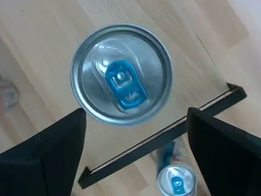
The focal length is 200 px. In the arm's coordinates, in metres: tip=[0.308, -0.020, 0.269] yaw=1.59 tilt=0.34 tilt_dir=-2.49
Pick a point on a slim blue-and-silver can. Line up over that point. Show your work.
Slim blue-and-silver can: at (122, 73)
Going straight down, the gripper lands at: (153, 92)
Error right in the picture ≈ -0.035 m
Error up in the picture ≈ 0.023 m
Picture right, in the arm's axes = (cos(yaw), sin(yaw)) = (cos(1.59), sin(1.59)) = (-0.019, 1.000)
Picture up, in the arm's axes = (-sin(yaw), cos(yaw)) = (-1.000, -0.019)
Move = error right × picture right + error up × picture up = -0.035 × (-0.019, 1.000) + 0.023 × (-1.000, -0.019) = (-0.022, -0.035) m
New position = tip + move = (0.308, -0.020) + (-0.022, -0.035) = (0.286, -0.055) m
Length of the move = √((-0.022)² + (-0.035)²) = 0.041 m
Lined up before the move (within 0.02 m)? 0.041 ≥ 0.02, so no
